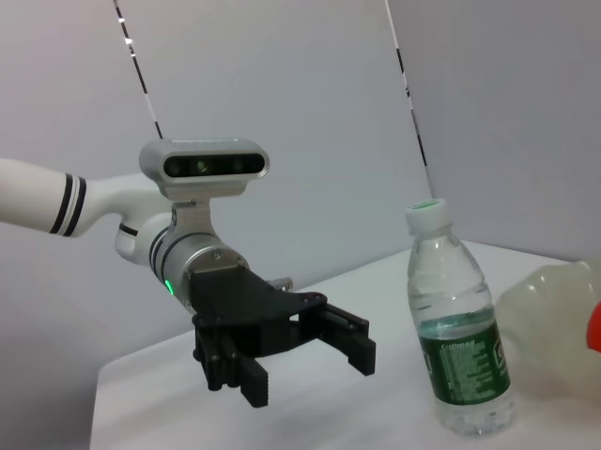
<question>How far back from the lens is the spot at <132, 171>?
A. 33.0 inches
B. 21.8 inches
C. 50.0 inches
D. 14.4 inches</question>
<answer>A</answer>
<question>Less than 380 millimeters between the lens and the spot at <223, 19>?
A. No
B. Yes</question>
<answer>A</answer>
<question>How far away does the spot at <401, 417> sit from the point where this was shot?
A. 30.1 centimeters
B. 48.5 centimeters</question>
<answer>B</answer>
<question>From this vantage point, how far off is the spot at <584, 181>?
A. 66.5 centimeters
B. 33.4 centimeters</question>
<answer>A</answer>
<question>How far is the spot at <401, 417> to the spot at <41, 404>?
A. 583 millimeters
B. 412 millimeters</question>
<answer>A</answer>
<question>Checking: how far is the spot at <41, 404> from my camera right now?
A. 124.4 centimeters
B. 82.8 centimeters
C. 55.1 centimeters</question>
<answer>B</answer>
